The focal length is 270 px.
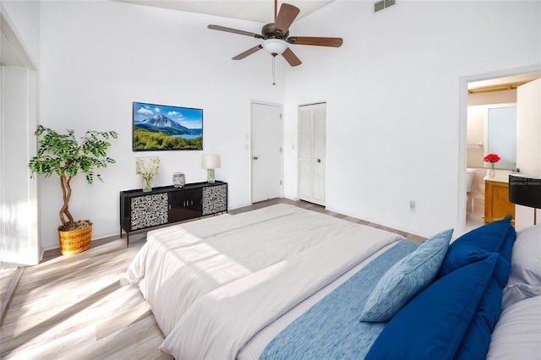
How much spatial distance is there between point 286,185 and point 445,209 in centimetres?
319

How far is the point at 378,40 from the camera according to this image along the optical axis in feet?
13.5

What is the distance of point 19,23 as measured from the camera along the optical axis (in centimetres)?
238

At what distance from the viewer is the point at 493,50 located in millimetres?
3047

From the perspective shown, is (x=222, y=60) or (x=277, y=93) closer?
(x=222, y=60)

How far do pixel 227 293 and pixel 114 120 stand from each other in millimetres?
3414

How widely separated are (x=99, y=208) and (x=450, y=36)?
5.11 metres

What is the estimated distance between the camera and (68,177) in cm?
333

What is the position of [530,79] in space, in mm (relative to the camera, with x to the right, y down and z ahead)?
(3793, -1474, 3912)

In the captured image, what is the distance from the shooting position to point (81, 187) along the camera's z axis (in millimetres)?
3547

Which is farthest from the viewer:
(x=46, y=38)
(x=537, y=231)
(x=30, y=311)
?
(x=46, y=38)

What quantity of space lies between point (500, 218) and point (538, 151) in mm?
1265

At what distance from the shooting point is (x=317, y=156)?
538cm

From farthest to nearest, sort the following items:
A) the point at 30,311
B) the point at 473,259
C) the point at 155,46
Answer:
the point at 155,46
the point at 30,311
the point at 473,259

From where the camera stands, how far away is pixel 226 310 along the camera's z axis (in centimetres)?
122

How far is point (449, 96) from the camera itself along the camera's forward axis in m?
3.42

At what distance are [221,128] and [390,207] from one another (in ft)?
10.5

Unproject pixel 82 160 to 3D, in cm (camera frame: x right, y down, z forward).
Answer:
(-216, -23, 308)

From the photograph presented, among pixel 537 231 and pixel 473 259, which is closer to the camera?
pixel 473 259

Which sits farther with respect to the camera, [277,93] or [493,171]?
[277,93]

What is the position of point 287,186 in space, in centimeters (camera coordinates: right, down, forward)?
(39, 14, 605)

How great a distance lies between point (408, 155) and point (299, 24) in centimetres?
345

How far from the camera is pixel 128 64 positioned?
3.82 metres
